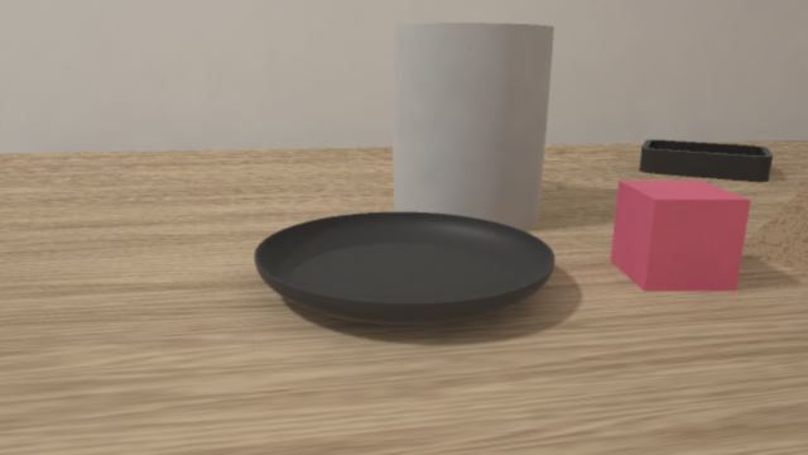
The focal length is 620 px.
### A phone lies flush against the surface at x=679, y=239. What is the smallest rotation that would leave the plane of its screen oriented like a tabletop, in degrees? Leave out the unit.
90

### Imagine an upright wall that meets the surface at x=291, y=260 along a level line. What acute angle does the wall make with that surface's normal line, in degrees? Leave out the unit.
28

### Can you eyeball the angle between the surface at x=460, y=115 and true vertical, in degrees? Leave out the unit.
0

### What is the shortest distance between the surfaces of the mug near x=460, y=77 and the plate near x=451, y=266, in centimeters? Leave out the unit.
2.1

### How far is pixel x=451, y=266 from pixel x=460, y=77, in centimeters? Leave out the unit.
11.2

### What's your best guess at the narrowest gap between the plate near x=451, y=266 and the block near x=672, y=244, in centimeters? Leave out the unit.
4.3

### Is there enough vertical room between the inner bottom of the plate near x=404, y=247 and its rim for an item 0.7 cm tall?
yes

